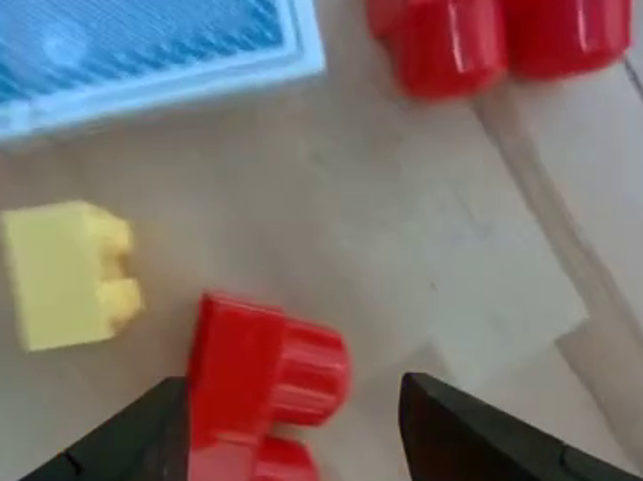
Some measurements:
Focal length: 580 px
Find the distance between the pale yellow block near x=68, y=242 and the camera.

13.1 cm

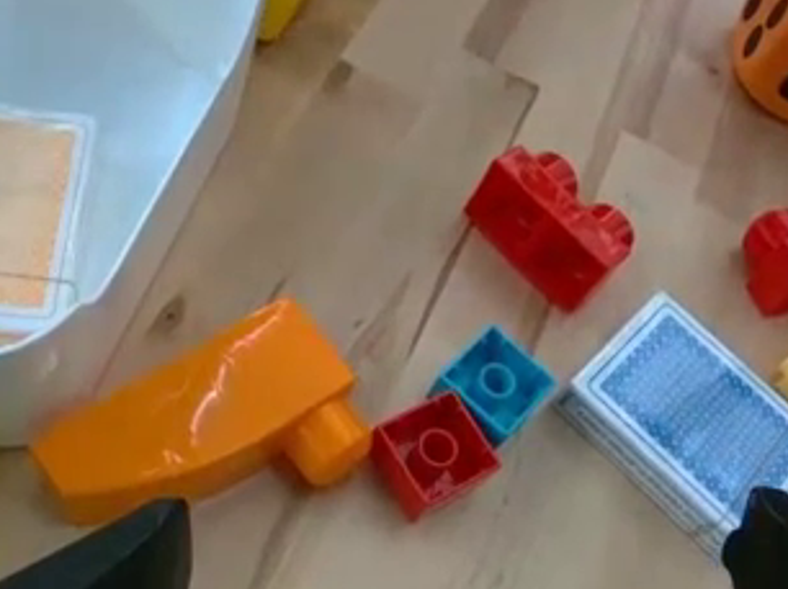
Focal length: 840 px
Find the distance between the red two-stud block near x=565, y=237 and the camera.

32.2 cm

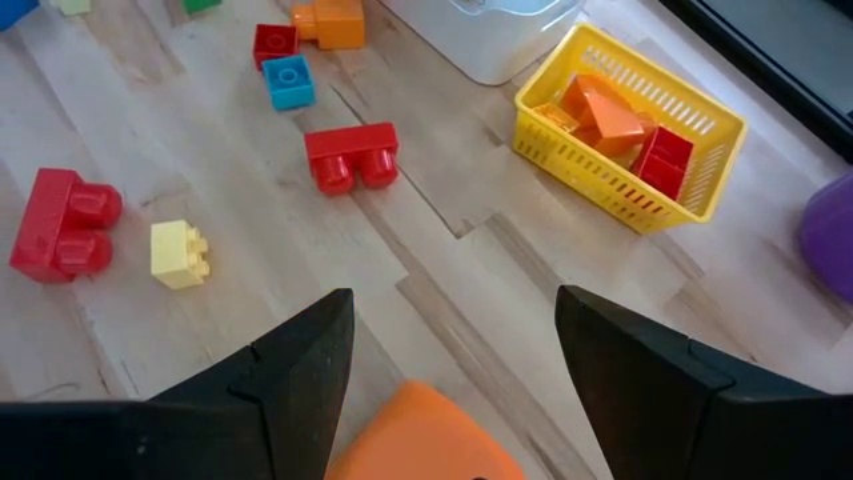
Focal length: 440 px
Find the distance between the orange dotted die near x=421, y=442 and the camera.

18.6 cm

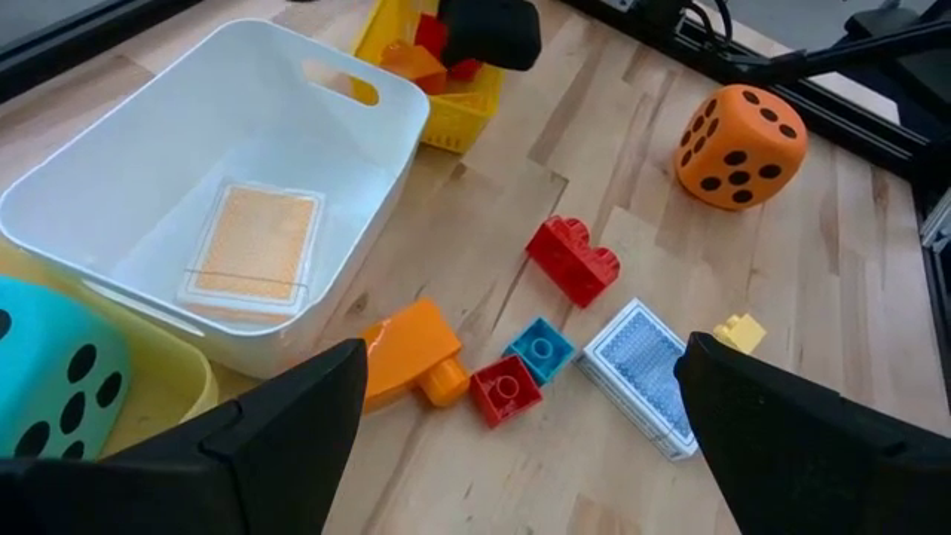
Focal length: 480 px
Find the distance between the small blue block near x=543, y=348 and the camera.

30.5 cm

